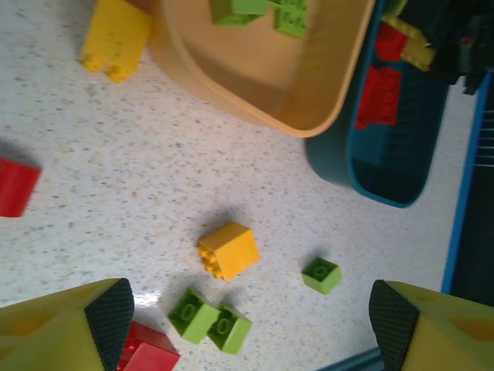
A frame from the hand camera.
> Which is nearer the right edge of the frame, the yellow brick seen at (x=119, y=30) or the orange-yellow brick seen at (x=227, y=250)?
the orange-yellow brick
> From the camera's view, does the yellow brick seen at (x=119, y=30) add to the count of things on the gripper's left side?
yes
